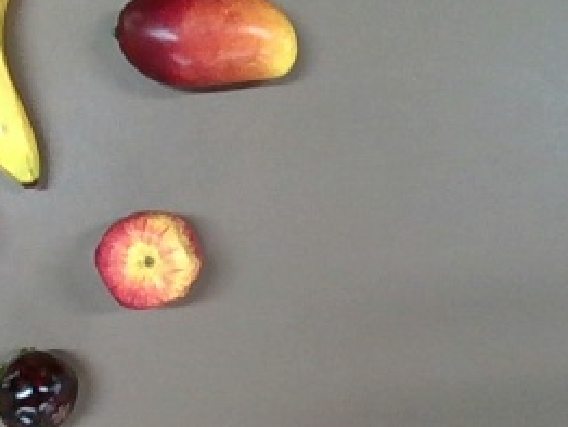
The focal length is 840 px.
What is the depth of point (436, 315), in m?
0.632
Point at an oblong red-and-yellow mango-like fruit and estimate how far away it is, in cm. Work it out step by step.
Position in the image: (187, 35)
Edges: (118, 36), (295, 36)
Size in the image = 295 - 118 = 177 px
True size ~ 12.0 cm
Depth = focal length * true size / size in the image = 840 * 12.0 / 177 = 56.9 cm
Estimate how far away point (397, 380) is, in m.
0.640
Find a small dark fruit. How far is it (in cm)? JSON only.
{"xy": [33, 386], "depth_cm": 59.8}
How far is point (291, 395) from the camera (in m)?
0.643
